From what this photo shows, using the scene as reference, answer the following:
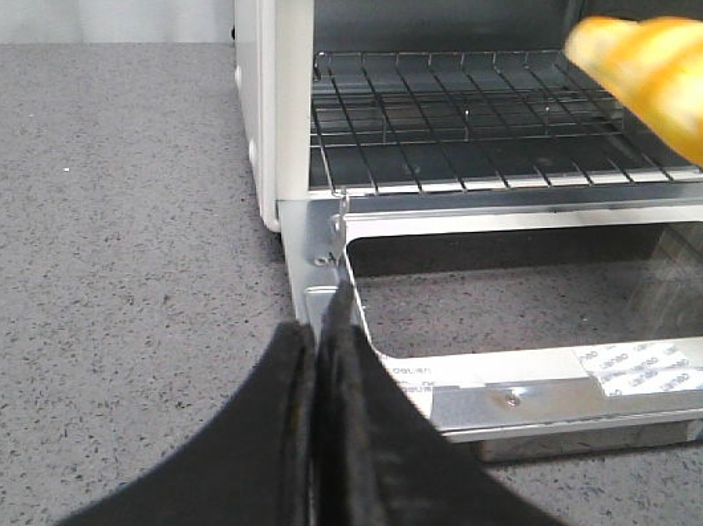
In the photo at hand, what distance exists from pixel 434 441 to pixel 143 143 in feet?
1.544

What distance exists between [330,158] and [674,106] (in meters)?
0.218

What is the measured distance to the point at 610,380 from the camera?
0.284 m

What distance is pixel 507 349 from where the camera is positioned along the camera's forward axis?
1.132ft

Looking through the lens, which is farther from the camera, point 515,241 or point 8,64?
point 8,64

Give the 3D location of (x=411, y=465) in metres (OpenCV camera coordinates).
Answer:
(0.007, 0.022, 0.073)

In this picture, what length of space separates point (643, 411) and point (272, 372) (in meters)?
0.220

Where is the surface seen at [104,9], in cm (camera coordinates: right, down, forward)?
(-25.6, -26.2, 65.4)

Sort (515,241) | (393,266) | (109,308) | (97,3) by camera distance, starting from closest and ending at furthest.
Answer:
(109,308)
(393,266)
(515,241)
(97,3)

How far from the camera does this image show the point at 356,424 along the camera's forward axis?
0.084 meters

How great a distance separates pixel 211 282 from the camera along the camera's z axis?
372 mm

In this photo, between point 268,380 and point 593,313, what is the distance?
0.313 metres

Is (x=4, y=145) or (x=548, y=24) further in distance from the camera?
(x=548, y=24)

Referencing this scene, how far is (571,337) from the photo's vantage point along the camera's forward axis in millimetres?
355

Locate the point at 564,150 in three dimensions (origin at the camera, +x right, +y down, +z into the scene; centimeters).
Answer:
(15.1, -8.0, 46.5)

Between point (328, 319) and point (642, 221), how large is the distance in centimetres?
31.8

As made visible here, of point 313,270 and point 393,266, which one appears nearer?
point 313,270

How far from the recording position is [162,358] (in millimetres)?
324

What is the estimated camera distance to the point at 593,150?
46.5cm

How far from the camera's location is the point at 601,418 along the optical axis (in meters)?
0.268

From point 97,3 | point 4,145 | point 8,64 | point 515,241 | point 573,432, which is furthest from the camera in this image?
point 97,3

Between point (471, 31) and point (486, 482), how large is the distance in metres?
0.548

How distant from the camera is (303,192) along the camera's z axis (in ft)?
1.208
